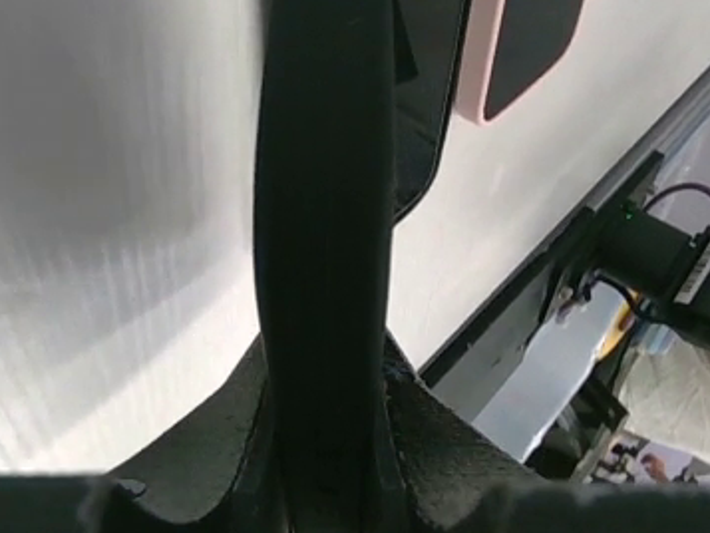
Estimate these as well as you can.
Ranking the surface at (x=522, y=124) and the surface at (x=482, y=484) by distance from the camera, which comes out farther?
surface at (x=522, y=124)
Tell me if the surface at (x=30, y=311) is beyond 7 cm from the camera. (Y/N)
Y.
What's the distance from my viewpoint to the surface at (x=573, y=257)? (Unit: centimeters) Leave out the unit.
60.2
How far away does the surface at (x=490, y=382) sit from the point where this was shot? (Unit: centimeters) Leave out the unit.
60.3
